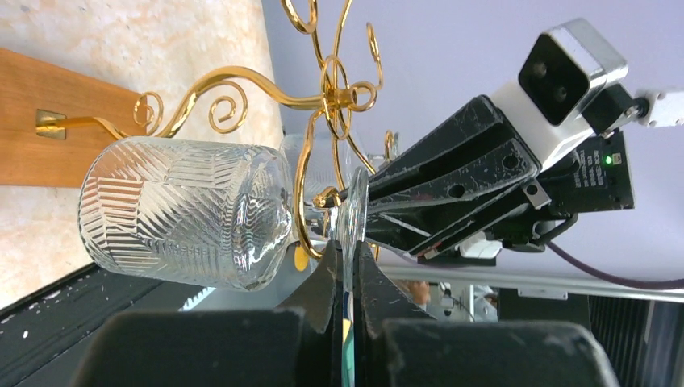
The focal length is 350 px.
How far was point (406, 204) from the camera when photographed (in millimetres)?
200

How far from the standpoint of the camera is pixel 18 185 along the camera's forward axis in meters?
0.32

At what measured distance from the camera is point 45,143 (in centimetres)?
33.5

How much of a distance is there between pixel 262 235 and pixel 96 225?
2.65 inches

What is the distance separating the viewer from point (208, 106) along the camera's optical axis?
57.2 cm

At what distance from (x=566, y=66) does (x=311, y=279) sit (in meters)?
0.17

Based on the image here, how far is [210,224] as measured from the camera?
13.6cm

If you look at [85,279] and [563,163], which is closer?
[563,163]

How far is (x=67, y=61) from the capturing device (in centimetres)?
37.0

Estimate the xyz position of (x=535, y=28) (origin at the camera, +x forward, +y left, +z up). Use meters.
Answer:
(0.646, -0.351, 0.309)

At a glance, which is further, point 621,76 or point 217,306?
point 217,306

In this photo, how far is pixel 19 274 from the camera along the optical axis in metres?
0.33

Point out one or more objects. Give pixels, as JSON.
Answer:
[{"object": "clear ribbed wine glass", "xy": [185, 214]}]

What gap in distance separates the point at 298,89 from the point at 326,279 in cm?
80.0

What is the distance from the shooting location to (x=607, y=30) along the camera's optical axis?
60.7 cm

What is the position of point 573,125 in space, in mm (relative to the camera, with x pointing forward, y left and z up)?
(192, -125, 38)

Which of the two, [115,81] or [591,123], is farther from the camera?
[115,81]

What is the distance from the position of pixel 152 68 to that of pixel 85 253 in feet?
0.83
